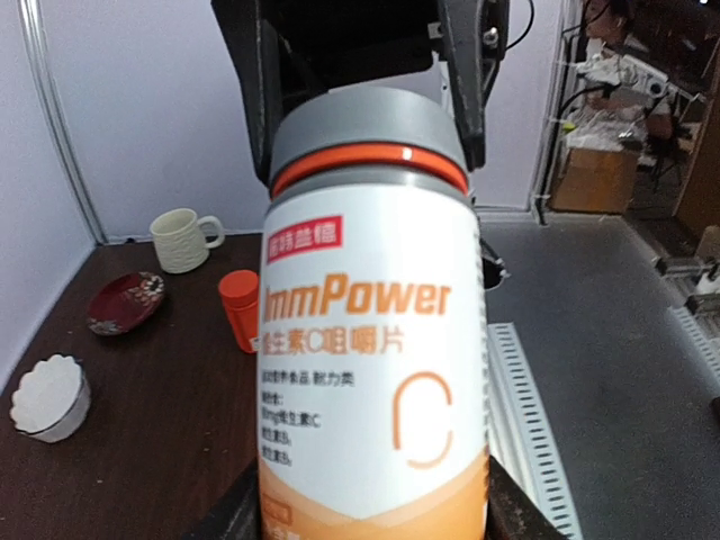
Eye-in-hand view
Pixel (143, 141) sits 64.3 cm from the camera.
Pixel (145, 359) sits 48.2 cm from the camera.
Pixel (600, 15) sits 47.2 cm from the camera.
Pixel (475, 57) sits 8.2 cm from the camera.
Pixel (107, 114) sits 59.5 cm from the camera.
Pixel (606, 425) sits 38.5 cm from the camera.
